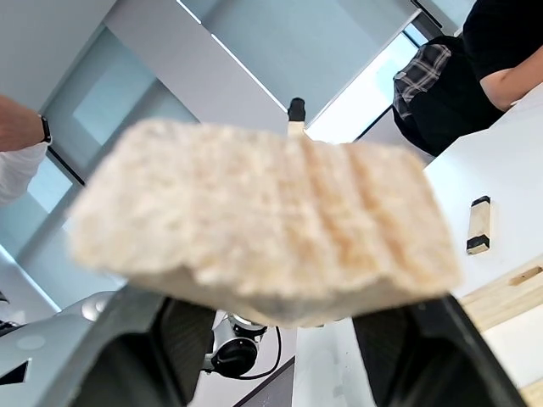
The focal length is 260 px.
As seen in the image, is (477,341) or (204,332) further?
(204,332)

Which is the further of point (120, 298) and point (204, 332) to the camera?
point (204, 332)

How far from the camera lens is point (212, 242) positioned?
0.155ft

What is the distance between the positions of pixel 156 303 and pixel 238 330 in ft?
1.24

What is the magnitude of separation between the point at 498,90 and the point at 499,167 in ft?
1.28

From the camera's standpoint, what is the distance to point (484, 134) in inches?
26.41

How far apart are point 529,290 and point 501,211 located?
0.574 feet

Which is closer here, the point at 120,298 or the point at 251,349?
the point at 120,298

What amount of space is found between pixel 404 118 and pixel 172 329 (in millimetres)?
1297

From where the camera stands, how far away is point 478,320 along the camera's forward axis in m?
0.27

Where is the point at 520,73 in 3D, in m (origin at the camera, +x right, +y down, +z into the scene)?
(0.639, -0.371, 0.654)

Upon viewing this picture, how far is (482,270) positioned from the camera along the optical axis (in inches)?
12.63

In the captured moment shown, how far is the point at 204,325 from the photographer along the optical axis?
77 millimetres

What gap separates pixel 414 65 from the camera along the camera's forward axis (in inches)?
43.45

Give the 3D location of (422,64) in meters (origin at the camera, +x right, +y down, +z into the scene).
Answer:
(0.617, -0.633, 1.080)

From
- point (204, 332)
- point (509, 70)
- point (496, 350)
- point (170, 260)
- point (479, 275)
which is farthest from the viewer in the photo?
point (509, 70)

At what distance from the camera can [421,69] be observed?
1076mm

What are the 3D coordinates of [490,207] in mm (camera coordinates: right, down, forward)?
(337, -13, 402)

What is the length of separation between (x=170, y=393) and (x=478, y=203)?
509mm

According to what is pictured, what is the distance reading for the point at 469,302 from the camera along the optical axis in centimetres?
29.7

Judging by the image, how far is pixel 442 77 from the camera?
1013mm

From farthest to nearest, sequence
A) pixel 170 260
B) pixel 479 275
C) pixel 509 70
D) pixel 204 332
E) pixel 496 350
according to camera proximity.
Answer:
pixel 509 70, pixel 479 275, pixel 496 350, pixel 204 332, pixel 170 260

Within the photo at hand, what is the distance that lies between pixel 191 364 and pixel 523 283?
0.34 metres
